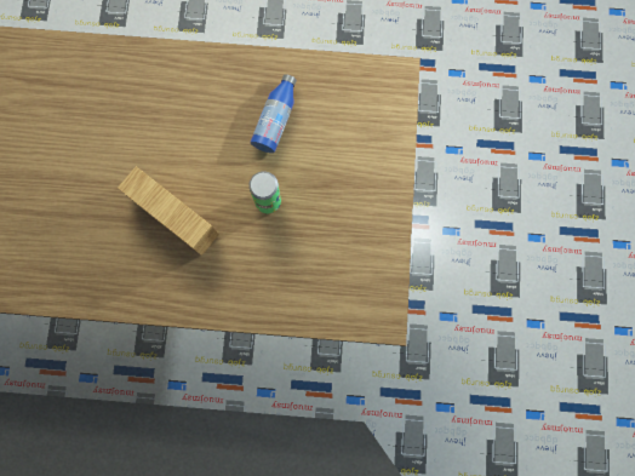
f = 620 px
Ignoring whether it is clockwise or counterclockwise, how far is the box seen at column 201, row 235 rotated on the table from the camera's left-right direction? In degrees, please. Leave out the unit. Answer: 38
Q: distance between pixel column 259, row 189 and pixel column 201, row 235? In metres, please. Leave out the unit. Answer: 0.139
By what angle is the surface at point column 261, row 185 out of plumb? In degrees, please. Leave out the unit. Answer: 90
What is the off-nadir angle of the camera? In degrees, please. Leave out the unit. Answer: 10
